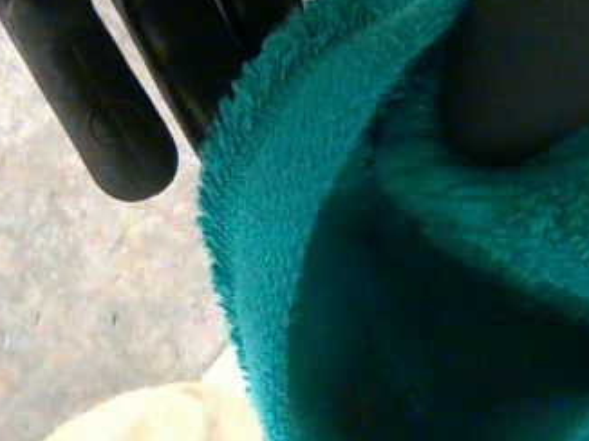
| range to point (x=11, y=362) | 63 centimeters |
| farther one between point (x=163, y=436) and point (x=127, y=284) | point (x=127, y=284) |
| closer to viewer point (x=26, y=373) vs point (x=132, y=409) | point (x=132, y=409) |
